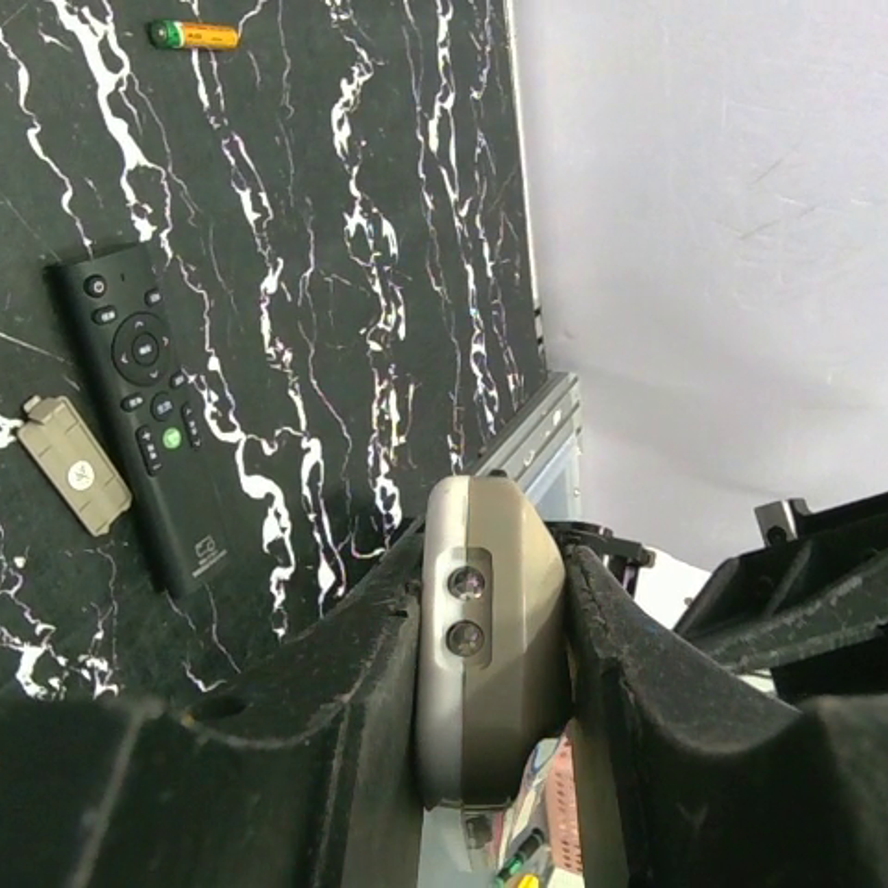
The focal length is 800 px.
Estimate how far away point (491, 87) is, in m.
0.613
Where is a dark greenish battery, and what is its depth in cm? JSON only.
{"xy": [206, 37], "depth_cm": 34.5}
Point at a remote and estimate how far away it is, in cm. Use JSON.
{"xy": [108, 287], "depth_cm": 30.4}
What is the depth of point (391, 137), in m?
0.494
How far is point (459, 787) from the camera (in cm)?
10.5
